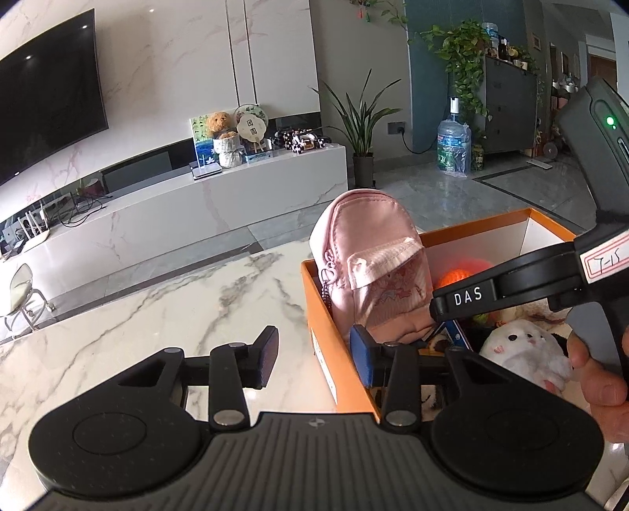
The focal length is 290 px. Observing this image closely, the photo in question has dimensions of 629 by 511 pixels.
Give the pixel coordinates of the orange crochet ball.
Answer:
(452, 276)

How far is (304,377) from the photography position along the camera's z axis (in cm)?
28.0

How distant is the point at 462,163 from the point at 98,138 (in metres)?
2.40

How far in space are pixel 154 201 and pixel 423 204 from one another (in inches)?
56.24

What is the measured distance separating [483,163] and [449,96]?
669 mm

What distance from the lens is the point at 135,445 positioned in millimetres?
43

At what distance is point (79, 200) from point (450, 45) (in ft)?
8.97

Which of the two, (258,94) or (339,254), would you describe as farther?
(258,94)

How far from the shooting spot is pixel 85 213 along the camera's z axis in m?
1.21

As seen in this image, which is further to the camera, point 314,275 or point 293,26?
point 293,26

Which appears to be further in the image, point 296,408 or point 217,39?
point 217,39

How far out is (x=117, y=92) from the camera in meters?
1.08

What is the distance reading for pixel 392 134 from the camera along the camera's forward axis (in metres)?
2.02

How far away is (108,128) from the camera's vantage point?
42.56 inches

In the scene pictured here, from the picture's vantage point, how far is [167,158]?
1.43 meters

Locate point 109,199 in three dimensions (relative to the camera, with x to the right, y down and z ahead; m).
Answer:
(-1.169, -0.359, 1.331)

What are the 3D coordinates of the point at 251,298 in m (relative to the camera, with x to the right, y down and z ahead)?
(-0.089, 0.049, 0.392)

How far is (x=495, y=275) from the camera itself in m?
0.11
